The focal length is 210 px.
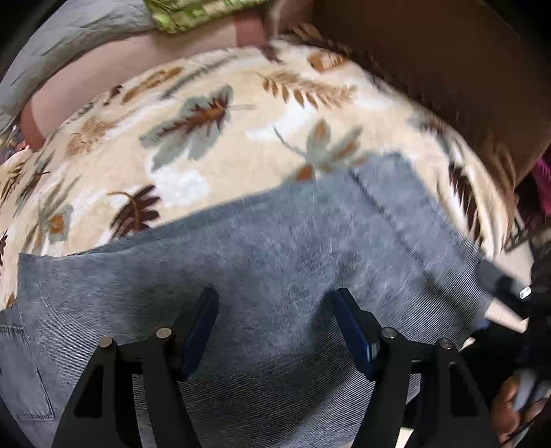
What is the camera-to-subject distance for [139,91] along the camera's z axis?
28.3cm

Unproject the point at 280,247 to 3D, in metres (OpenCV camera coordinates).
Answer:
(0.004, 0.007, 0.131)

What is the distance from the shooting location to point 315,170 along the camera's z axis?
180 mm

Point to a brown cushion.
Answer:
[429,69]

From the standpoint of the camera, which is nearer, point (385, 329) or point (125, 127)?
point (385, 329)

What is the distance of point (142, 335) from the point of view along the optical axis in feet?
0.344

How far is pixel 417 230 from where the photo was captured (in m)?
0.136

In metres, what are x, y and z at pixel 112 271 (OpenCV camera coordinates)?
(-0.117, 0.025, 0.118)

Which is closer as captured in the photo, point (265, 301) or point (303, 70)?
point (265, 301)

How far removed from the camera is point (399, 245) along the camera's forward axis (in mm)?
131

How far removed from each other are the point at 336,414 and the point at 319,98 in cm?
34.3

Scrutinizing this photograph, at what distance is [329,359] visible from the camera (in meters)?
0.102

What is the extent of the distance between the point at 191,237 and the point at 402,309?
148mm

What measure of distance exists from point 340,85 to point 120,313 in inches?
16.29

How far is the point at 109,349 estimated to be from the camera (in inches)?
2.17

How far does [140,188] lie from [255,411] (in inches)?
8.24

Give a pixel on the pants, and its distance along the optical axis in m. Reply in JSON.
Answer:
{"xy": [275, 247], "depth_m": 0.131}

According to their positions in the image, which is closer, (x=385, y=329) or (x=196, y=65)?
(x=385, y=329)

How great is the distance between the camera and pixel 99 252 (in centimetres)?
12.4
